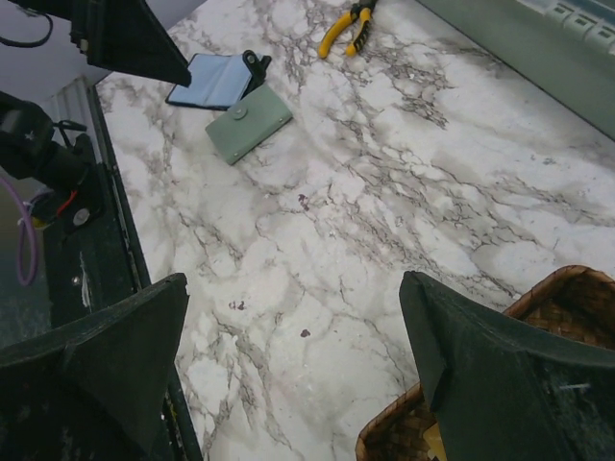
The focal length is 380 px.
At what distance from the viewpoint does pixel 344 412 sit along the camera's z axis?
1.038 feet

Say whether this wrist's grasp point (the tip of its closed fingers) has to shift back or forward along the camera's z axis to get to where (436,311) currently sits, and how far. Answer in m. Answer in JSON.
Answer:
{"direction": "back", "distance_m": 0.034}

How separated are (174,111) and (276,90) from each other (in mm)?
178

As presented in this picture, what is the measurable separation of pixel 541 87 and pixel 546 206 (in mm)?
132

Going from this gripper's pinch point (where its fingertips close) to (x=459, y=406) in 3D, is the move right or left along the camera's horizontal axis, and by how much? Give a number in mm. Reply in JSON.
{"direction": "right", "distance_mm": 45}

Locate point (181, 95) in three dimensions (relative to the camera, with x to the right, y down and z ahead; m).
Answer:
(-0.202, -0.215, 0.584)

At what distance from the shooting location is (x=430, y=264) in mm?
343

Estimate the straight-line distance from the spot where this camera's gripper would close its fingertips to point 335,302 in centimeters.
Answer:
21.8

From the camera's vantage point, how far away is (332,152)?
439mm

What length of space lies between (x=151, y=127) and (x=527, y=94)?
519mm

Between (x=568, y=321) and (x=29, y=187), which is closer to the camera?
(x=568, y=321)

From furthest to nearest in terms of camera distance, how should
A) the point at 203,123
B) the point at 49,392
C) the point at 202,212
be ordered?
the point at 203,123
the point at 202,212
the point at 49,392

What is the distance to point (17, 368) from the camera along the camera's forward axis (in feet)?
0.21

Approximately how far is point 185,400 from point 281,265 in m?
0.16

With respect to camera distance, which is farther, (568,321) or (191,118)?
(191,118)

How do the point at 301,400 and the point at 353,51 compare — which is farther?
the point at 353,51

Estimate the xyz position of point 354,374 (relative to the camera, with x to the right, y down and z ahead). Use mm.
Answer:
(38, 123, 327)

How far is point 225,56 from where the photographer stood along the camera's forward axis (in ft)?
1.93

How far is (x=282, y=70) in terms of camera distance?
0.54 meters

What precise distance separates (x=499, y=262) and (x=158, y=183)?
0.44 metres

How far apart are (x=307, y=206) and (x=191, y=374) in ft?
0.70

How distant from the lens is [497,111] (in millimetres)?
385

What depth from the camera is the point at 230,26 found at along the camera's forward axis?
2.082ft

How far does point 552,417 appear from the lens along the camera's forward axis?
60mm

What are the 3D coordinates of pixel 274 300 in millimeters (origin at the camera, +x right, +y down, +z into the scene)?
(-37, 68, 385)

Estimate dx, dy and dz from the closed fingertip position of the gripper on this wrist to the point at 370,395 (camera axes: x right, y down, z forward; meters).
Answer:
(0.056, 0.117, 0.166)

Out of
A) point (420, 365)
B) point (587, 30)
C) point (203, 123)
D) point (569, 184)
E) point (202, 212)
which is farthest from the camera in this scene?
point (203, 123)
